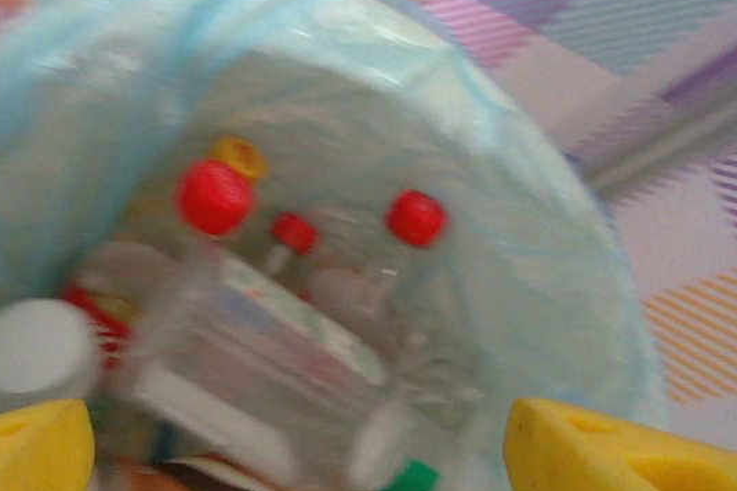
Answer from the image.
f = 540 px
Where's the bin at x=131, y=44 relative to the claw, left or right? left
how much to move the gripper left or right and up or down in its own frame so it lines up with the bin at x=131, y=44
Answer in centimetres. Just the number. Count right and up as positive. (-5.9, 4.5)
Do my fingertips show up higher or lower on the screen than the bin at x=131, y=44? lower
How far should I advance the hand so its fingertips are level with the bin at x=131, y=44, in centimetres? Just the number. 13.4
